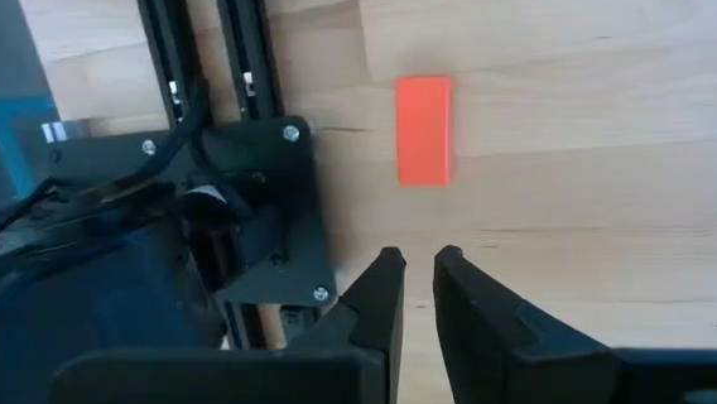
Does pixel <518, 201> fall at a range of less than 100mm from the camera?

No.

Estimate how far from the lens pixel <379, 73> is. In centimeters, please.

Around 23.5cm.

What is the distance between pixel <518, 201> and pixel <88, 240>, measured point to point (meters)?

Around 0.209m.

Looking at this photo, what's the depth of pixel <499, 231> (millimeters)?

Around 244mm.

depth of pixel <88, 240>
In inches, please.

Around 5.8in.

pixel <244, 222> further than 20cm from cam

Yes.

